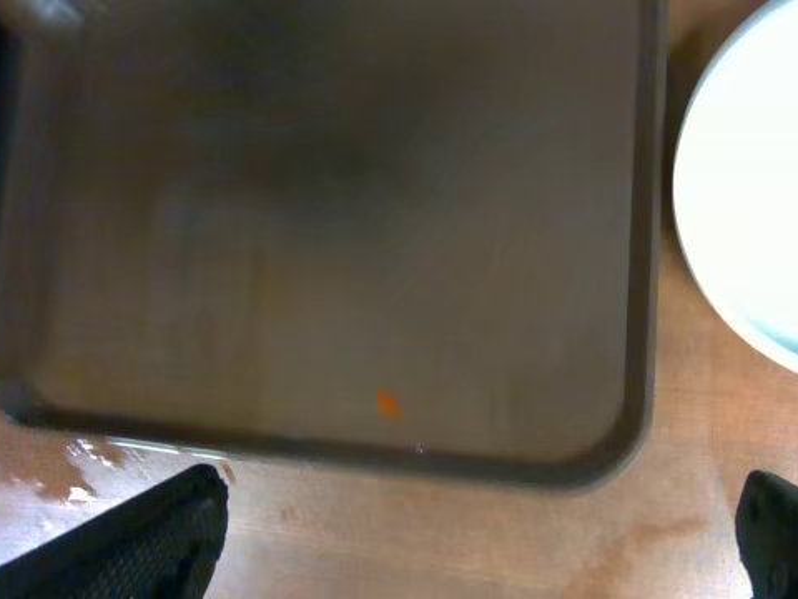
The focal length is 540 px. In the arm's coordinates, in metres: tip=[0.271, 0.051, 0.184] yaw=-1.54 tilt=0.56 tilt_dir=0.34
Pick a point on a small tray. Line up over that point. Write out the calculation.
Small tray: pixel (311, 202)
Spot straight below the gripper: (548, 403)
Gap right in the image ≈ -0.140 m
Gap up in the image ≈ 0.114 m
Image right, in the arm's axes = (cos(yaw), sin(yaw)) = (cos(-1.54), sin(-1.54)) = (0.031, -1.000)
Image up, in the arm's axes = (-sin(yaw), cos(yaw)) = (1.000, 0.031)
Move = gap right × image right + gap up × image up = -0.140 × (0.031, -1.000) + 0.114 × (1.000, 0.031) = (0.110, 0.144) m
New position = tip + move = (0.271, 0.051) + (0.110, 0.144) = (0.381, 0.195) m
Length of the move = √(0.110² + 0.144²) = 0.181 m
Lined up already (within 0.02 m)? 0.181 ≥ 0.02, so no
